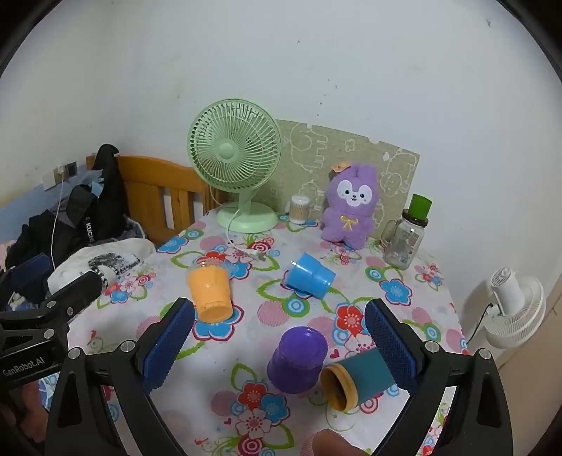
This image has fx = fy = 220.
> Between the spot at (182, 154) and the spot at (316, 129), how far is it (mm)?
~479 mm
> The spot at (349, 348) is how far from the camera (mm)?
~296 mm
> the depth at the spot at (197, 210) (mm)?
~776 mm
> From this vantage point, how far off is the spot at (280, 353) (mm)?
~208 mm
